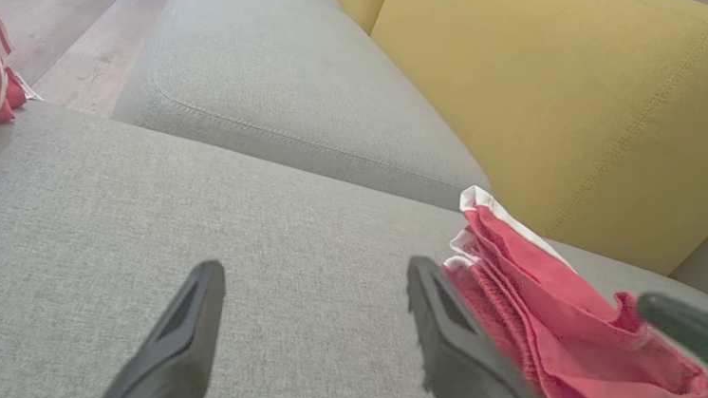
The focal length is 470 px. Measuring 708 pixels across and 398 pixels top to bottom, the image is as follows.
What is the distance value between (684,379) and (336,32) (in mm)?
1016

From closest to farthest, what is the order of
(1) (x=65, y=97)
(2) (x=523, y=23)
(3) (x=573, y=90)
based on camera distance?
(3) (x=573, y=90), (2) (x=523, y=23), (1) (x=65, y=97)

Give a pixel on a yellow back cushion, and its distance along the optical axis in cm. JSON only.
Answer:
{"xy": [561, 61], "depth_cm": 77.2}

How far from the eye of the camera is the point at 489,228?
0.927ft

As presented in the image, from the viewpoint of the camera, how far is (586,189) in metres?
0.69

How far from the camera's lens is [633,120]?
0.65 meters

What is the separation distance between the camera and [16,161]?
271 mm

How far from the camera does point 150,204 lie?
28.4 cm

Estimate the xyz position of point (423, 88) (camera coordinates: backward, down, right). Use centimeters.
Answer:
(-114.2, -26.0, 16.3)

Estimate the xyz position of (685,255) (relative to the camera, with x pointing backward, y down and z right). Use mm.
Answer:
(-794, 93, 546)

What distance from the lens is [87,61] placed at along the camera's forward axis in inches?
51.29

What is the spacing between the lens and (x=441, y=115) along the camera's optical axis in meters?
1.03

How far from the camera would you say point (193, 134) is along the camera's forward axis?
1.790 ft

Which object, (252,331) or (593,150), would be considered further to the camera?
(593,150)

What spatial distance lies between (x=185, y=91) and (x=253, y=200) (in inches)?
11.28

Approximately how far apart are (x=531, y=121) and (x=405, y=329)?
0.61 metres

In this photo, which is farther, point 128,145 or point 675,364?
point 128,145

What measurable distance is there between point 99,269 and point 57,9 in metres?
1.73
